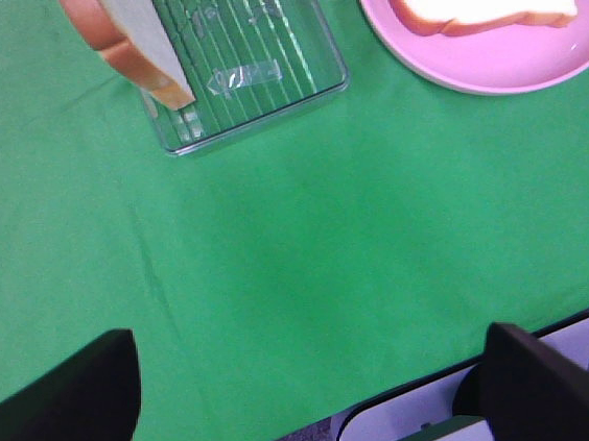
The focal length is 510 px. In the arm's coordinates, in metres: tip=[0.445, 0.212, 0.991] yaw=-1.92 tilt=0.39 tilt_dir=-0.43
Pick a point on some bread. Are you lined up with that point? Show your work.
Bread: at (453, 18)
Going straight down, the gripper lands at: (289, 280)
Gap right in the picture ≈ 0.115 m
Gap up in the picture ≈ 0.191 m
Picture right, in the arm's axes = (cos(yaw), sin(yaw)) = (cos(-1.92), sin(-1.92)) = (-0.342, -0.940)
Picture up, in the arm's axes = (-sin(yaw), cos(yaw)) = (0.940, -0.342)
Move = gap right × picture right + gap up × picture up = 0.115 × (-0.342, -0.940) + 0.191 × (0.940, -0.342) = (0.140, -0.173) m
Target = tip + move = (0.445, 0.212) + (0.140, -0.173) = (0.585, 0.039) m
Distance to move = √(0.140² + (-0.173)²) = 0.223 m
Lined up (within 0.02 m)? 0.223 ≥ 0.02, so no
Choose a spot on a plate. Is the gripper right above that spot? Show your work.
Plate: at (512, 59)
Going straight down, the gripper lands at: (289, 280)
Gap right in the picture ≈ 0.165 m
Gap up in the picture ≈ 0.169 m
Picture right, in the arm's axes = (cos(yaw), sin(yaw)) = (cos(-1.92), sin(-1.92)) = (-0.342, -0.940)
Picture up, in the arm's axes = (-sin(yaw), cos(yaw)) = (0.940, -0.342)
Move = gap right × picture right + gap up × picture up = 0.165 × (-0.342, -0.940) + 0.169 × (0.940, -0.342) = (0.102, -0.213) m
Target = tip + move = (0.445, 0.212) + (0.102, -0.213) = (0.547, -0.001) m
Distance to move = √(0.102² + (-0.213)²) = 0.236 m
Lined up (within 0.02 m)? 0.236 ≥ 0.02, so no
